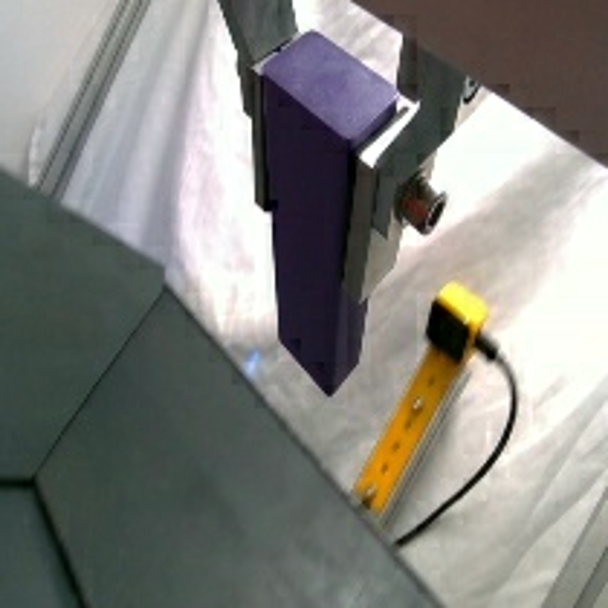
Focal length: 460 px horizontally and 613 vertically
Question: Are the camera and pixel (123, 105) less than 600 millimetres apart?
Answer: no

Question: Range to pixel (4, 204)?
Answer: 15.6 inches

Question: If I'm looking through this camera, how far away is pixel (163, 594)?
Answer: 13.2 inches

